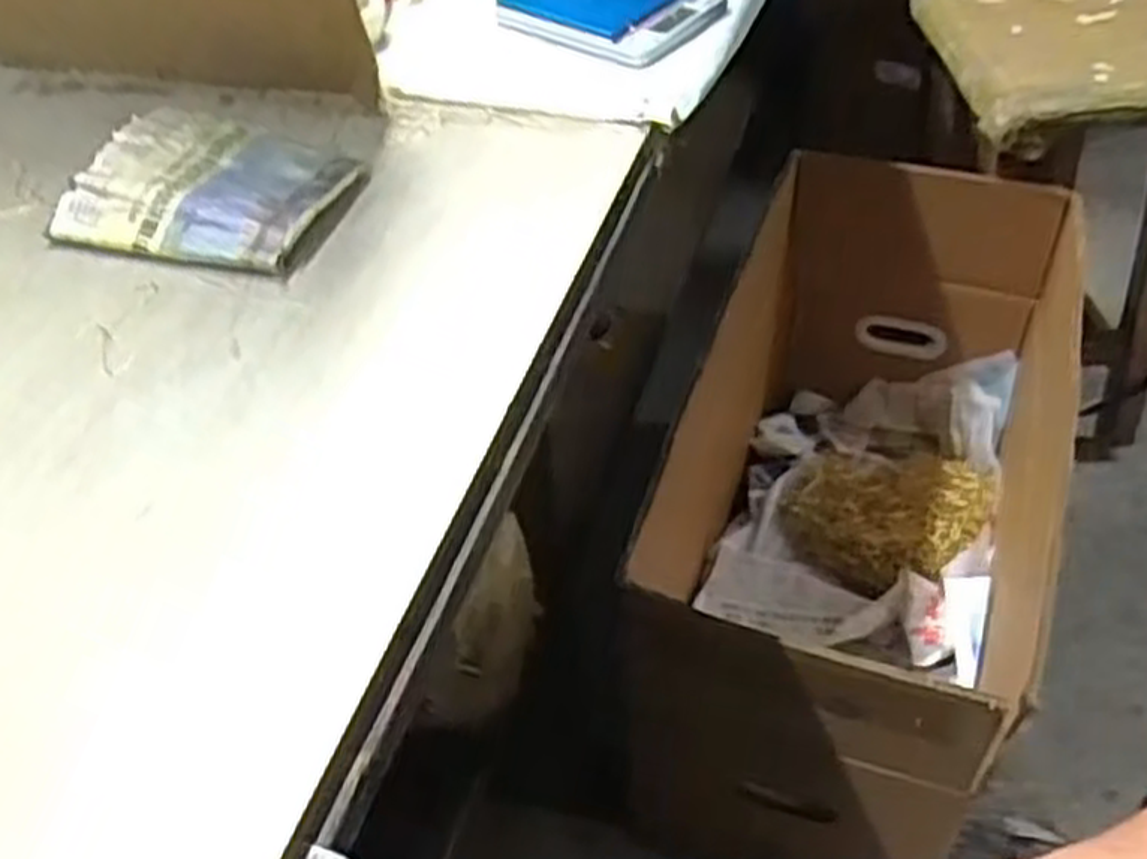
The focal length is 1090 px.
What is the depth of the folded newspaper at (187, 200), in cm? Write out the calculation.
Edge pixels: (48, 235), (366, 168)
True size ≈ 17.9 cm
Size in the image = √((366 − 48)² + (235 − 168)²) = 325 px
Distance = focal length × true size ÷ size in the image = 1090 × 17.9 ÷ 325 = 60.0 cm
